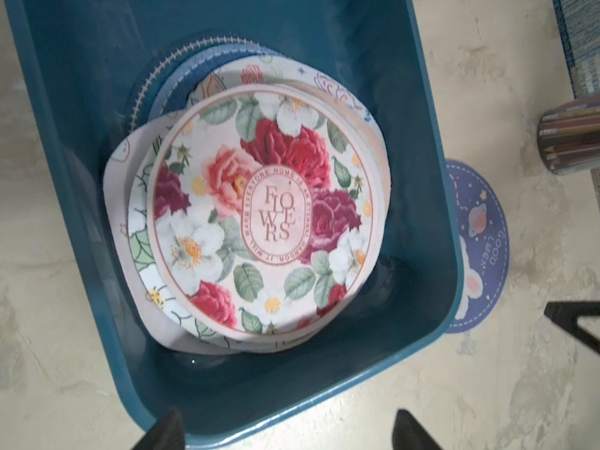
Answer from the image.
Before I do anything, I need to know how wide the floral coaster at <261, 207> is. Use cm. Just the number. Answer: 17.4
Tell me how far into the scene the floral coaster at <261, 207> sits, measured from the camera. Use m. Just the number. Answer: 0.216
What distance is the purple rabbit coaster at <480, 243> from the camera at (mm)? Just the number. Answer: 329
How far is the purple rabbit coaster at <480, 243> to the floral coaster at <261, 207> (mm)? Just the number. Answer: 254
